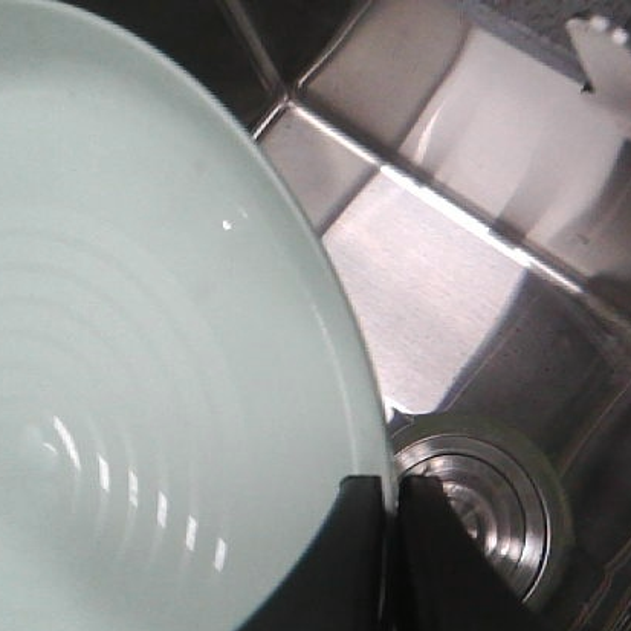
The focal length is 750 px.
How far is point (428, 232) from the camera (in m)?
0.494
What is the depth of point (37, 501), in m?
0.156
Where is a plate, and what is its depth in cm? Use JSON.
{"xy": [144, 405], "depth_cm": 15.0}
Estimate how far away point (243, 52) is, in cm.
46.3
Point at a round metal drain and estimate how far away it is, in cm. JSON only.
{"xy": [501, 485], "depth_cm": 44.4}
